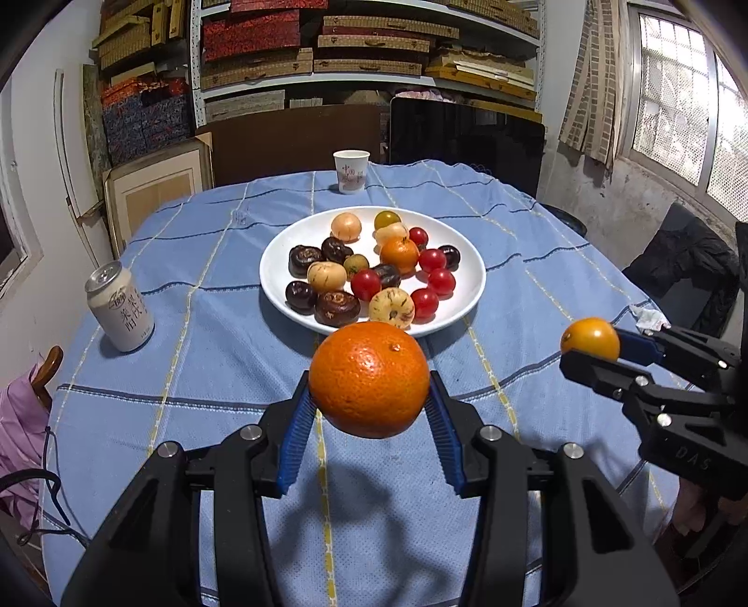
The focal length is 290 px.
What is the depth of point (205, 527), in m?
0.132
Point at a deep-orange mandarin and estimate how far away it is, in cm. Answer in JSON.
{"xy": [370, 378], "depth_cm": 9.3}
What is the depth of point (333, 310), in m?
0.260
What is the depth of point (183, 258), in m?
0.372
